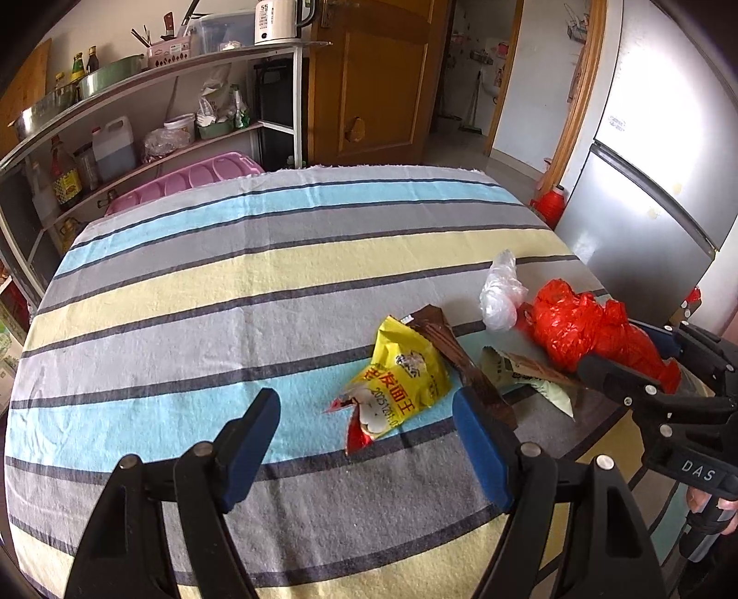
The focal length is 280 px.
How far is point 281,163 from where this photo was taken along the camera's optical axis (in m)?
1.031

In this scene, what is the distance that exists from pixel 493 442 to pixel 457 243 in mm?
187

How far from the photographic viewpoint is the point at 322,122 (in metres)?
0.927

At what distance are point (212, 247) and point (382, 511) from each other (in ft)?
0.705

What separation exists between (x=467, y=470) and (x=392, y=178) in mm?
297

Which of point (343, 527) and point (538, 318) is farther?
point (538, 318)

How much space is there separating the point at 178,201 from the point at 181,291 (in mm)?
157

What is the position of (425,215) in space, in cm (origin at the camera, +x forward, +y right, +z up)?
(25.2, 5.7, 9.6)

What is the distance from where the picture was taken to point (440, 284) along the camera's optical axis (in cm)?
19.2

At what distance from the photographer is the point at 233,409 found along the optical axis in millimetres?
124

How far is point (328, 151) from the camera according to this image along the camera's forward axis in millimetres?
1049

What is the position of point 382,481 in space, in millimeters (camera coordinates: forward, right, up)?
(111, 8, -73)

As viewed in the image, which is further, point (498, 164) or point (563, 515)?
point (498, 164)

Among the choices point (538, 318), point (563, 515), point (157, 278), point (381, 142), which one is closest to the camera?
point (563, 515)

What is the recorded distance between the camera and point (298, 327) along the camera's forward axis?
159 mm

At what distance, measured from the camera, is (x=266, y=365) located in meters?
0.142

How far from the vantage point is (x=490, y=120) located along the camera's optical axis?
8.424 feet

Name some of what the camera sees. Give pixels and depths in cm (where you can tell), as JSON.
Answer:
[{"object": "grey fridge", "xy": [646, 193]}, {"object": "yellow snack wrapper", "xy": [401, 378], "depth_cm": 11.8}, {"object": "brown wrapper", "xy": [456, 364], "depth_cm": 13.3}, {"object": "striped tablecloth", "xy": [231, 286], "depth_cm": 17.5}]
